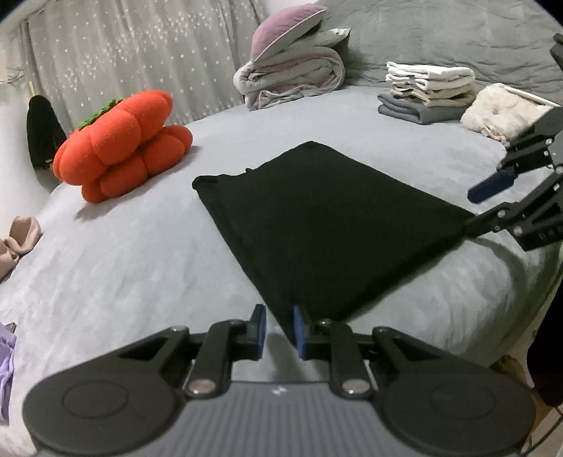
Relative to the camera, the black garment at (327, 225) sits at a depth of 24.3 centimetres.
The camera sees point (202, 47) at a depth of 189.9 centimetres.
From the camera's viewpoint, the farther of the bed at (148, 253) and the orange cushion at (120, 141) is the orange cushion.
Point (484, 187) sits 18.6 centimetres from the camera.
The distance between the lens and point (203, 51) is 193.1 centimetres.
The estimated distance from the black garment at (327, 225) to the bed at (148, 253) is 22.6 centimetres.
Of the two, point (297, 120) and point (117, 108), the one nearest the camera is point (117, 108).
